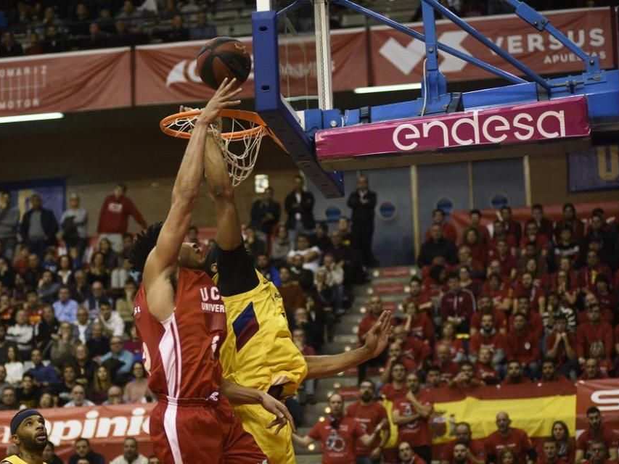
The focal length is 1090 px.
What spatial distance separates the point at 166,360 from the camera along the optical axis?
5234 millimetres

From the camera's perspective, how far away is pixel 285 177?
22.4 meters

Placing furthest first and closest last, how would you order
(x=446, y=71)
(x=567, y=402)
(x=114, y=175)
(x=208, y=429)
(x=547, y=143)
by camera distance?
(x=114, y=175) > (x=446, y=71) > (x=567, y=402) > (x=547, y=143) > (x=208, y=429)

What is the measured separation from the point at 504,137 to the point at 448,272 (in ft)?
33.5

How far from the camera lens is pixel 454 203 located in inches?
862

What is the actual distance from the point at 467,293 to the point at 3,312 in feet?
24.7

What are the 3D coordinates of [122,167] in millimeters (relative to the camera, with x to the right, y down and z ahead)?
(-3957, -1373, 23041)

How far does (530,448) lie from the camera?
13.1 metres

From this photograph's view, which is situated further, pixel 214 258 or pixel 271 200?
pixel 271 200

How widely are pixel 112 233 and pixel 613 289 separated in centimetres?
910

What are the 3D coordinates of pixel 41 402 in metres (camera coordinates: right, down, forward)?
(-3.60, 2.30, 14.64)

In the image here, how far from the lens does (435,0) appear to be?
766 cm

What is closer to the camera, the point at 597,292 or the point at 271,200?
the point at 597,292

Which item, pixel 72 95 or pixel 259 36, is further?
pixel 72 95

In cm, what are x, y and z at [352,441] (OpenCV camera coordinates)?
(51, 250, 1307)

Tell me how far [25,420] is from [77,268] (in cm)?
1180

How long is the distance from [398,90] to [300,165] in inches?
451

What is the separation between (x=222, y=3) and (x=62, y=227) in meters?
5.19

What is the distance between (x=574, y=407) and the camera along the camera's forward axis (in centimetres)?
1326

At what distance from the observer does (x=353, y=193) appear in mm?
18595

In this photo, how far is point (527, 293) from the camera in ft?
50.1

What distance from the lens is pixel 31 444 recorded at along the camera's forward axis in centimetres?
742

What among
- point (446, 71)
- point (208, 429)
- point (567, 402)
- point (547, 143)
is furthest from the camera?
point (446, 71)
